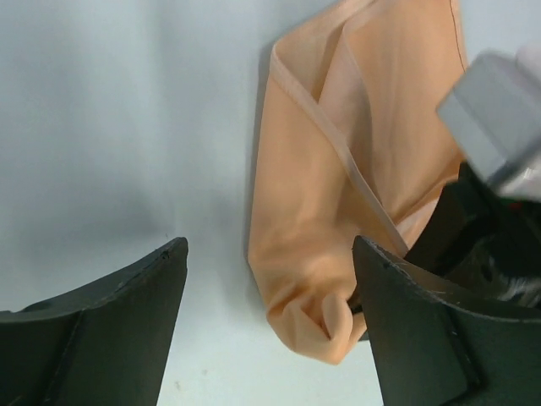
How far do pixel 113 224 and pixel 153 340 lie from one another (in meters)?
0.061

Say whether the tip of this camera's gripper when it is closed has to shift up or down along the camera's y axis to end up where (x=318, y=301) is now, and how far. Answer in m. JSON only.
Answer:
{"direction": "down", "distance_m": 0.035}

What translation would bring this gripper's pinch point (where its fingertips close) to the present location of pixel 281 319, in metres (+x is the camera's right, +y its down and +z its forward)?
(0.006, 0.044, 0.029)

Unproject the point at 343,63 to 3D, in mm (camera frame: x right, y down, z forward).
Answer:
(43, -87, 203)

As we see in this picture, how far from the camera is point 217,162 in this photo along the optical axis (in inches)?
6.65

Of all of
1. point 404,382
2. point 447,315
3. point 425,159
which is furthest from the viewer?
point 425,159

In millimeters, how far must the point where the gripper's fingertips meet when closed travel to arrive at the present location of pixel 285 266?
38

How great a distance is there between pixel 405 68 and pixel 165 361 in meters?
0.234

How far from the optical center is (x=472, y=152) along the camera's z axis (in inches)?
4.23

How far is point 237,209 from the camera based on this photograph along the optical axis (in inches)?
7.02

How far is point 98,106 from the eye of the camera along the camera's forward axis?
0.136 meters

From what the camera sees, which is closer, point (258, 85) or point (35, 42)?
point (35, 42)

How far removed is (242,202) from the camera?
17.9 cm

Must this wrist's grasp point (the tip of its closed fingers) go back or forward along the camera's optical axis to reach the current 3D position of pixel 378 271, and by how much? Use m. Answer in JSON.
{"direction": "back", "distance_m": 0.035}

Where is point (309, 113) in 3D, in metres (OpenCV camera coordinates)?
(0.021, -0.053, 0.191)

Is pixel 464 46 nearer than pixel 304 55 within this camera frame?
No

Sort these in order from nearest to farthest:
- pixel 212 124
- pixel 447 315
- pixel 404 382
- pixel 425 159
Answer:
1. pixel 447 315
2. pixel 404 382
3. pixel 212 124
4. pixel 425 159

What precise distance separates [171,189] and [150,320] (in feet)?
0.228

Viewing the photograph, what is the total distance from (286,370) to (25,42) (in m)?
0.212

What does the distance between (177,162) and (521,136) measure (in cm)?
13.3

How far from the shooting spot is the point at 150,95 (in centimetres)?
14.7

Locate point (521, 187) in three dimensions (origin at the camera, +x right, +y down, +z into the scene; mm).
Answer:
(75, -6, 99)

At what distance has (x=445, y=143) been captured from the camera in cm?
26.9

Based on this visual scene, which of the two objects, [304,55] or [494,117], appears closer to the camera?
[494,117]

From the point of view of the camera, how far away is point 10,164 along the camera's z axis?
4.81 inches

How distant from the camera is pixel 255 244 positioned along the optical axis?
0.606ft

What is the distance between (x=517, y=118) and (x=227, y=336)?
0.163 metres
